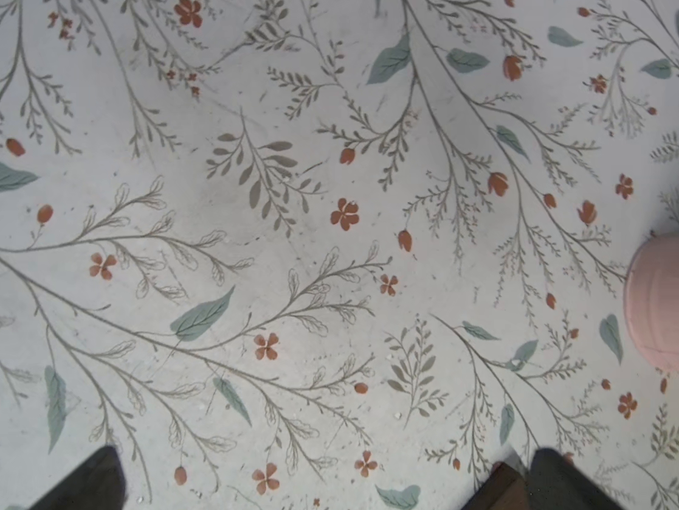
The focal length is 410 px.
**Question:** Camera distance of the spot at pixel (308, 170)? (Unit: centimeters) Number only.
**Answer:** 22.4

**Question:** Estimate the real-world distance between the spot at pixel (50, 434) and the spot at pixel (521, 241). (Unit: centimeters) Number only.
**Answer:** 27.4

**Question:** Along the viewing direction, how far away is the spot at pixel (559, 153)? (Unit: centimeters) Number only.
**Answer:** 27.9

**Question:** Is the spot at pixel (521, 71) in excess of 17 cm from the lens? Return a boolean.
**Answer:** true

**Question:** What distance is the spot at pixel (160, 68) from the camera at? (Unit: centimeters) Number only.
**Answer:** 20.1

